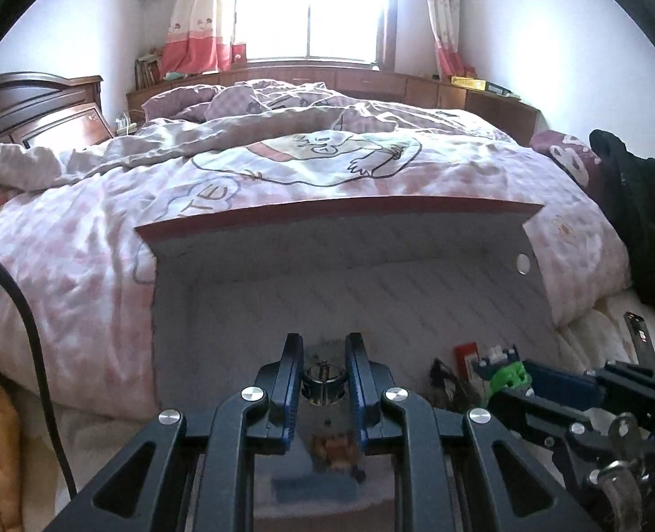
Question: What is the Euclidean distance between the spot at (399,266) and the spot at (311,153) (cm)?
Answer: It comes to 19.5cm.

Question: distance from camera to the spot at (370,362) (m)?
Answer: The spot at (370,362) sits about 0.098m away.

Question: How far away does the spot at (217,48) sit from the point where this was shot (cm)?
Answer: Maybe 160.8cm.

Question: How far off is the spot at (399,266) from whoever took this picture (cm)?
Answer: 22.5cm from the camera.

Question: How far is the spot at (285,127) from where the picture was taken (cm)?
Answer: It's about 40.0cm away.

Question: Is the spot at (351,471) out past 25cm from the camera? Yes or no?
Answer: no

